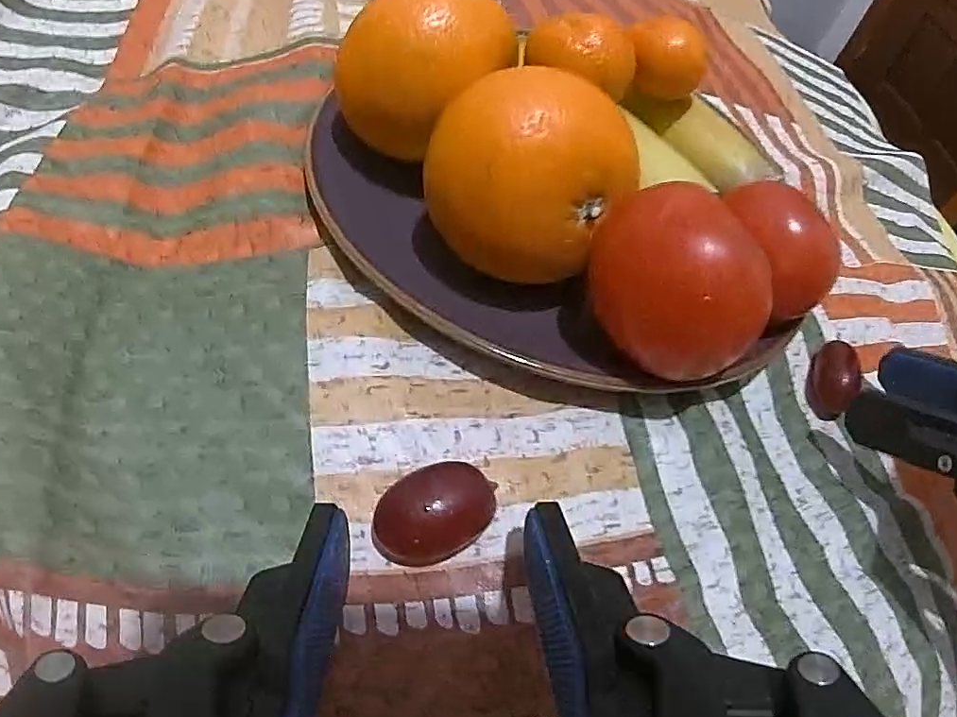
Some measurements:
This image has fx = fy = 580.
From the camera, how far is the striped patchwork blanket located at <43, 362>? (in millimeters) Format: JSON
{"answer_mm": 130}
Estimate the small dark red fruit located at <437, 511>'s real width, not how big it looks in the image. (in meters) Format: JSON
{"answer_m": 0.021}
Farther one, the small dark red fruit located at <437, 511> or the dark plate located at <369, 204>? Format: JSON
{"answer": "dark plate"}
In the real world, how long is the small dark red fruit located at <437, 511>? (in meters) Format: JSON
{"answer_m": 0.029}
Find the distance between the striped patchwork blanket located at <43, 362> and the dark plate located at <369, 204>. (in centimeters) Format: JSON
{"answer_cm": 10.8}
